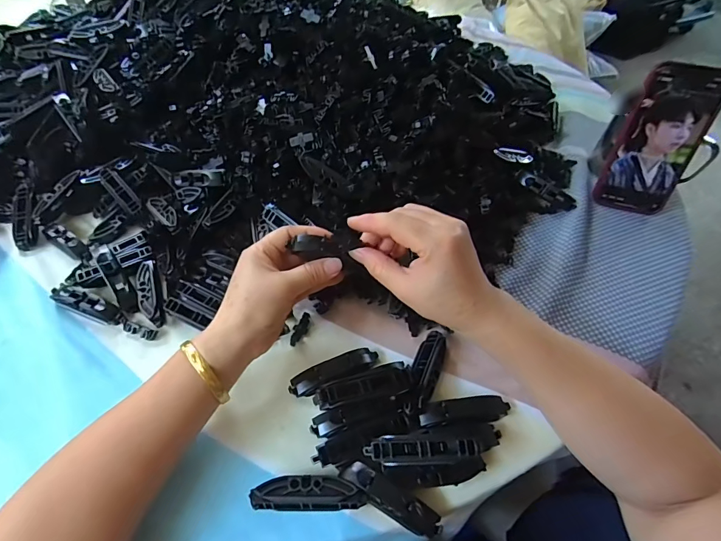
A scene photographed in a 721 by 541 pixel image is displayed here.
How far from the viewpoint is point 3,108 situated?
49.4cm

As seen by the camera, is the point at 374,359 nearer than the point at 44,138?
Yes

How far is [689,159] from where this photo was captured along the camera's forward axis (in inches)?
19.15

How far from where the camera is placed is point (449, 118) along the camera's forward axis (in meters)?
0.45

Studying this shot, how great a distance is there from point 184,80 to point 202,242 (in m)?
0.23

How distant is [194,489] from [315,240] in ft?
0.68

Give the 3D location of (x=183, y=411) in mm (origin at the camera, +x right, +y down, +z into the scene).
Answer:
(-121, 96, 269)

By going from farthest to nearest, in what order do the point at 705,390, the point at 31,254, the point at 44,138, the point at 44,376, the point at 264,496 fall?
the point at 705,390, the point at 44,138, the point at 31,254, the point at 44,376, the point at 264,496

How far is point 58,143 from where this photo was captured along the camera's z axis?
18.30 inches

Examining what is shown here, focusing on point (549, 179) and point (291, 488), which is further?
point (549, 179)

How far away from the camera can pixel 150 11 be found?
0.54 metres

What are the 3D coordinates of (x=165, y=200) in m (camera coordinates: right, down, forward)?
(-0.211, -0.075, 0.420)

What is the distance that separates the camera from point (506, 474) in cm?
31.5

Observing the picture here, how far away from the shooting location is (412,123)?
443 millimetres

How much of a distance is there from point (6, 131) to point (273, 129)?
351mm

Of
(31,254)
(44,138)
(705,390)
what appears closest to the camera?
(31,254)

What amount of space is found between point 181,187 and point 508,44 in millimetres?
746

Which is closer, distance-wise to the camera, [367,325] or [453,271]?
[453,271]

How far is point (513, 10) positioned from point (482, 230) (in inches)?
86.25

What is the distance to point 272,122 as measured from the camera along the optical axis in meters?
0.44

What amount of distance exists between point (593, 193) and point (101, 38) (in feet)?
2.22

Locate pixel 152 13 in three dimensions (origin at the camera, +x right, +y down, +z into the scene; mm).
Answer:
(-293, -362, 542)

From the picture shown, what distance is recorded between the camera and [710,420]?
1257mm
